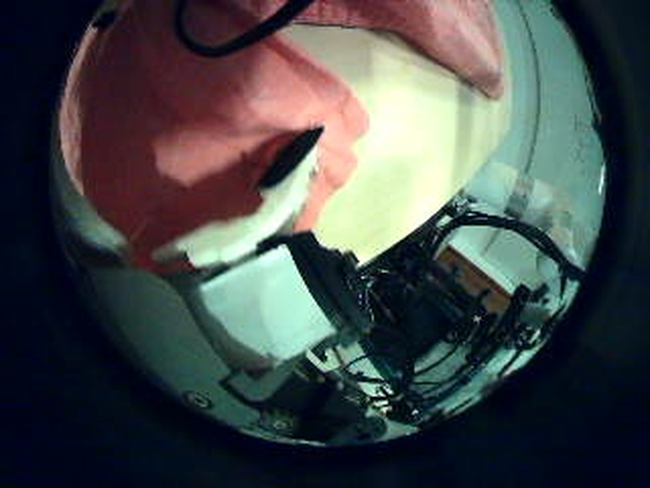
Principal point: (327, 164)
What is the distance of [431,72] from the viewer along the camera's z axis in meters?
0.08

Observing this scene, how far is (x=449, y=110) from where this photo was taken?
105 millimetres

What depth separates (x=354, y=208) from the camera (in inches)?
3.68

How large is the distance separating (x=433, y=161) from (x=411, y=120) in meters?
0.05

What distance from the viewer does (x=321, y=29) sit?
5.1 cm

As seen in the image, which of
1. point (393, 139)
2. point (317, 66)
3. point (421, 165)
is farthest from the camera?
point (421, 165)

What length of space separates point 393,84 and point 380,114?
0.063 feet

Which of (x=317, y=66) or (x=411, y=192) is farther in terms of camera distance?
(x=411, y=192)

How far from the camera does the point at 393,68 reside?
0.07 metres

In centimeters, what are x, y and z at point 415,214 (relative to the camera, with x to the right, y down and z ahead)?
(8.5, 4.8, 13.2)

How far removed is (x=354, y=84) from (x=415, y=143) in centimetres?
6.2

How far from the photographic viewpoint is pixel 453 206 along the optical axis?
28.1cm

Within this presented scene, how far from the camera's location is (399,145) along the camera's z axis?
0.298 ft

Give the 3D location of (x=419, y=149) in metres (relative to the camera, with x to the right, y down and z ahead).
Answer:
(0.067, -0.011, 0.101)

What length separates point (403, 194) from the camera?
110 millimetres

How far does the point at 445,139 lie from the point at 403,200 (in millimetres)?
68

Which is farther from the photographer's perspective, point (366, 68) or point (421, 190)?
point (421, 190)

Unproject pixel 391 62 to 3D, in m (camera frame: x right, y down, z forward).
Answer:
(0.034, -0.055, 0.069)

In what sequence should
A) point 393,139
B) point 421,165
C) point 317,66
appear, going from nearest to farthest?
1. point 317,66
2. point 393,139
3. point 421,165

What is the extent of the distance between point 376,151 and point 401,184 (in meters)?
0.04

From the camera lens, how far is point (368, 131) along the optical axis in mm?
78

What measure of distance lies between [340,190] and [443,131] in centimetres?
10.4

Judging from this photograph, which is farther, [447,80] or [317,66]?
[447,80]
